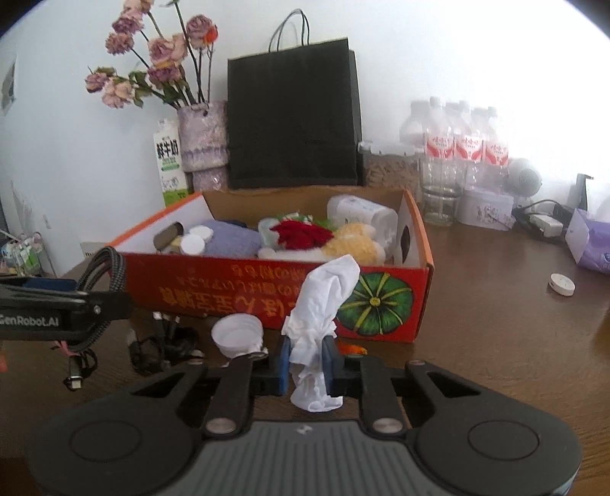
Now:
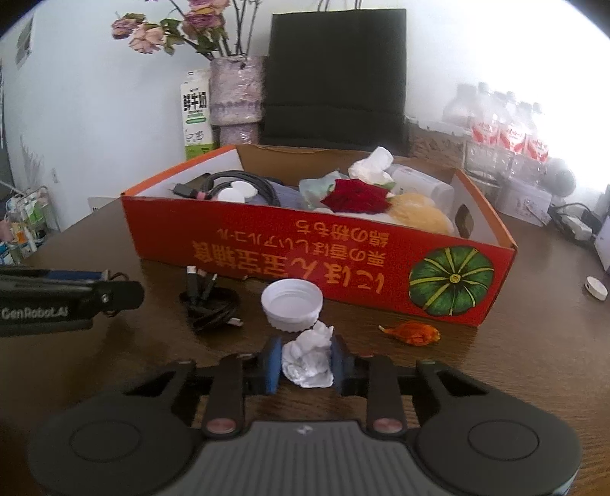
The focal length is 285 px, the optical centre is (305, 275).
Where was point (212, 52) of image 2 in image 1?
[178, 101]
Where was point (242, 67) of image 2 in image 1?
[205, 114]
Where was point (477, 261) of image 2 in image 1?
[392, 284]
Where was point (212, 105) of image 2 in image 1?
[182, 153]
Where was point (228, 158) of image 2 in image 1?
[196, 205]
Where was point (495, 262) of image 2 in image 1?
[410, 282]
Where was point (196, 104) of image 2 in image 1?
[169, 151]
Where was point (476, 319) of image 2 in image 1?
[409, 336]
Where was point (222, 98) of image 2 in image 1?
[190, 146]
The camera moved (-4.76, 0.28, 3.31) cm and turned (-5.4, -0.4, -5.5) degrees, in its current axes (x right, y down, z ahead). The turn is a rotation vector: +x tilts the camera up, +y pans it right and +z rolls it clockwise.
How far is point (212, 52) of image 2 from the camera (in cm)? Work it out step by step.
Match in image 1: (178, 101)
Lens distortion: too large to triangulate
Depth ≈ 43.3 cm
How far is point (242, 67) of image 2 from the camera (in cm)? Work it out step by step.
Match in image 1: (205, 114)
Lens distortion: too large to triangulate
Depth ≈ 41.9 cm
